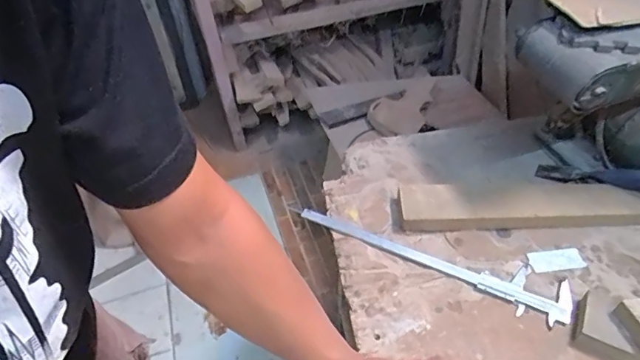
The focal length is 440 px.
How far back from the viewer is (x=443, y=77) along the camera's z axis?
1657mm

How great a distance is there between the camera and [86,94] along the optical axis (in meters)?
0.244

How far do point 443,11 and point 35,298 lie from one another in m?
1.554

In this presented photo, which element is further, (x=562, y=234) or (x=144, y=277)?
(x=144, y=277)

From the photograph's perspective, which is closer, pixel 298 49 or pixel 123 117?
pixel 123 117

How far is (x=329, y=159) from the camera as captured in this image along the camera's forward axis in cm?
166.4

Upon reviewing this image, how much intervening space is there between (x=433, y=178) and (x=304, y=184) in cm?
97.4

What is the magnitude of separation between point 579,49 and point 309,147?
1265mm

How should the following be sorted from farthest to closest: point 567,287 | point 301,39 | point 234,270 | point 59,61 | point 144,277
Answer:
point 301,39 > point 144,277 > point 567,287 > point 234,270 > point 59,61

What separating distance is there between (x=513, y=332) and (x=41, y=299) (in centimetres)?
52.0

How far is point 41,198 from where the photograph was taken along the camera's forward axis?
27.8 cm

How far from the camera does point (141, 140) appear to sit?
0.876ft

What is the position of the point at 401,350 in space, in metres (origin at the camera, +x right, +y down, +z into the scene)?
(0.101, 0.212, 0.549)

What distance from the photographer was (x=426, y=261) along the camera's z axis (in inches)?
24.93

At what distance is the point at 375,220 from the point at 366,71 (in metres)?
1.064

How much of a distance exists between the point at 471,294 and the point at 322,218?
0.787 feet

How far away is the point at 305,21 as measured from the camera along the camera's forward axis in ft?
4.759

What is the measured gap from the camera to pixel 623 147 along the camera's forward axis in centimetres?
65.7

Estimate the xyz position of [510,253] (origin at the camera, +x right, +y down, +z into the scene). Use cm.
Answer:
(27.4, 10.6, 63.8)

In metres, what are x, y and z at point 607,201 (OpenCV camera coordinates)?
(0.426, 0.032, 0.657)

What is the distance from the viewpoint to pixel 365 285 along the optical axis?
24.13 inches

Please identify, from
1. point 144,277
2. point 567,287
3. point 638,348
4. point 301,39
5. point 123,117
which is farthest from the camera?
point 301,39

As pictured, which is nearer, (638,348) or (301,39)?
(638,348)
